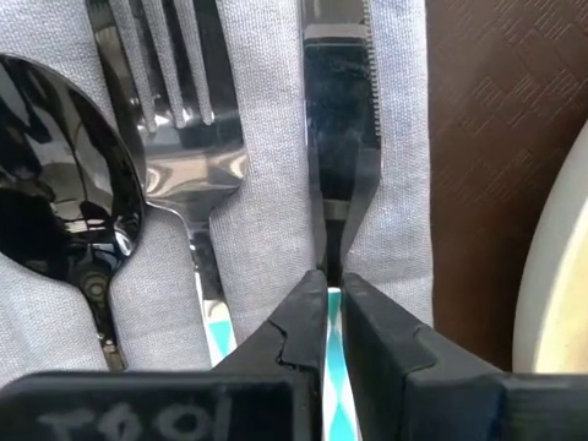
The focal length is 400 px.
With pixel x growing to the right, is the x of the fork located at column 159, row 37 minus the x of the spoon located at column 37, row 161 negative or positive?
Options: positive | negative
positive
In a mirrored, selfie-style preview of this shot, which way from the fork located at column 159, row 37 is the spoon located at column 37, row 161: right or left?
Options: left | right
right
